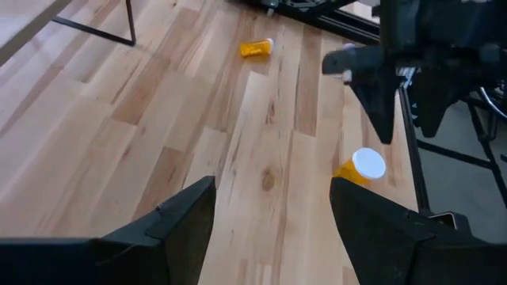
Input: How far does the hand have to reach forward to get level with the orange bottle at (255, 47)?
A: 420 mm
B: 280 mm
Output: A
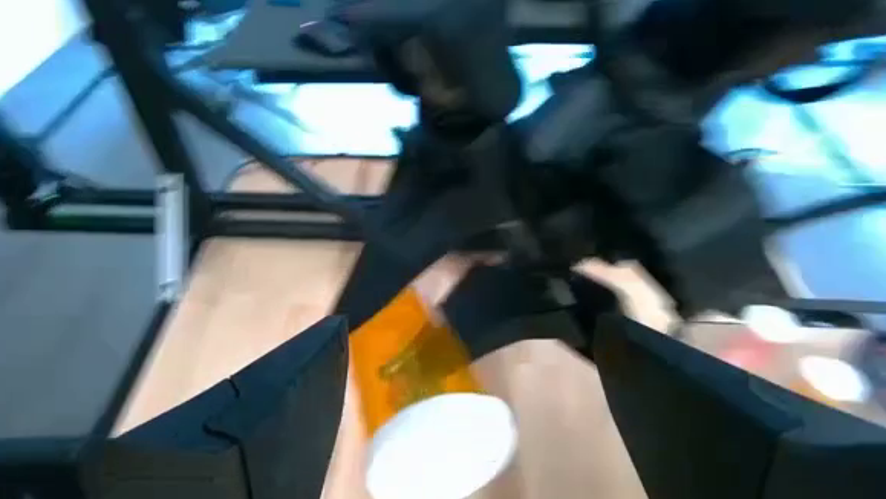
Input: How far does the hand have to reach forward to get level with the bottle at (420, 389)?
A: 32 mm
B: 3 mm
C: 7 mm
D: 15 mm
Output: A
